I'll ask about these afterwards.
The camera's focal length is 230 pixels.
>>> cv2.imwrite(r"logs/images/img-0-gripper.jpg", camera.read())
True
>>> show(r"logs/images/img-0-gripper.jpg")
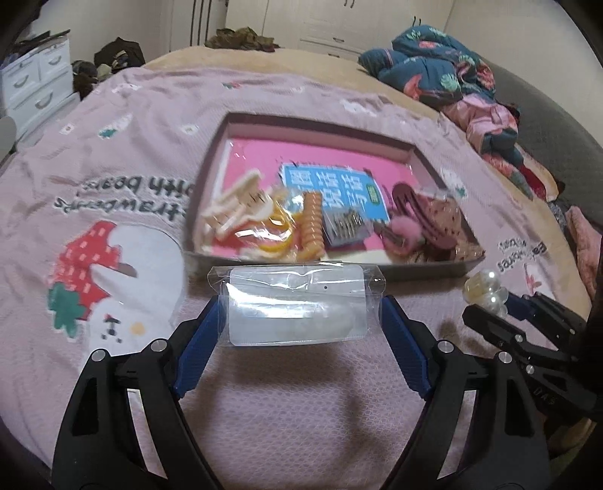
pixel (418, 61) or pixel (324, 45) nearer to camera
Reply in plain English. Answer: Checking pixel (418, 61) against pixel (324, 45), the one with less depth is pixel (418, 61).
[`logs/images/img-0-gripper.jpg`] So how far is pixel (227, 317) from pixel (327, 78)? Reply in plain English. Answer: A straight line from pixel (227, 317) to pixel (327, 78) would be 85.4 cm long.
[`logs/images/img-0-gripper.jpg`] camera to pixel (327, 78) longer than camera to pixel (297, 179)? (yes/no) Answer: Yes
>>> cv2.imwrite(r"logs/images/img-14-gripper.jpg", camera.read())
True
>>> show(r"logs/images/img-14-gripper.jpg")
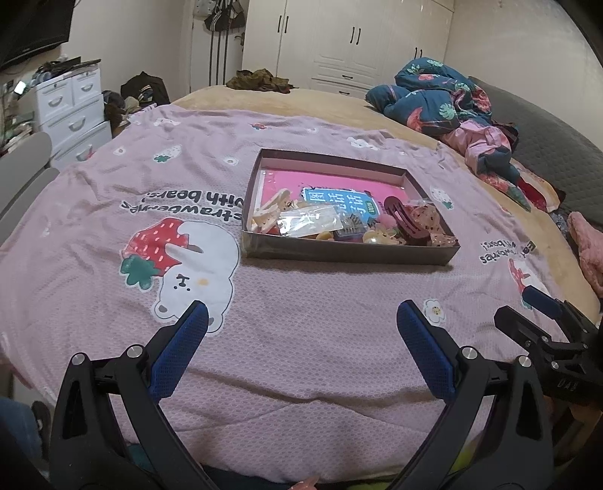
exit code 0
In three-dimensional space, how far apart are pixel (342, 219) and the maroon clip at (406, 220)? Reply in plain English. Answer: The direct distance between pixel (342, 219) and the maroon clip at (406, 220) works out to 10.3 cm.
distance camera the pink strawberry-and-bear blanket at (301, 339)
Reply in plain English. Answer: The pink strawberry-and-bear blanket at (301, 339) lies at roughly 19.9 cm from the camera.
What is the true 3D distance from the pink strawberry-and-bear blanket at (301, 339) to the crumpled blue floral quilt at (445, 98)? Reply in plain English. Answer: Measured in 3D, the distance from the pink strawberry-and-bear blanket at (301, 339) to the crumpled blue floral quilt at (445, 98) is 134.4 cm.
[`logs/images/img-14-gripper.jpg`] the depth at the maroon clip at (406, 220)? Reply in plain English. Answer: Measured from the camera, the maroon clip at (406, 220) is 32.4 cm away.
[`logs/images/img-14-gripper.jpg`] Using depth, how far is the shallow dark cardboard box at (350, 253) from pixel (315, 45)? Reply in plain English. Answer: The direct distance between the shallow dark cardboard box at (350, 253) and pixel (315, 45) works out to 269.4 cm.
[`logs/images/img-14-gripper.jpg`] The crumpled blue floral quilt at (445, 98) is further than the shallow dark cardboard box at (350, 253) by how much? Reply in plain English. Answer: The depth of the crumpled blue floral quilt at (445, 98) exceeds that of the shallow dark cardboard box at (350, 253) by 62.5 cm.
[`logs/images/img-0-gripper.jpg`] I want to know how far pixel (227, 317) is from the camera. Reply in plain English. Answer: The depth of pixel (227, 317) is 10.6 cm.
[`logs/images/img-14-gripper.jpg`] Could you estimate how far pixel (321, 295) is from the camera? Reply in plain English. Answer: Relative to the camera, pixel (321, 295) sits at a depth of 24.0 cm.
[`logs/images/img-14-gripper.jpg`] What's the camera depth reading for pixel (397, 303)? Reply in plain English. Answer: The picture puts pixel (397, 303) at a depth of 24.5 cm.
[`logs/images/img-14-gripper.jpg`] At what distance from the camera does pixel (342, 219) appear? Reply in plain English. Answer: From where the picture was taken, pixel (342, 219) is about 30.8 cm away.
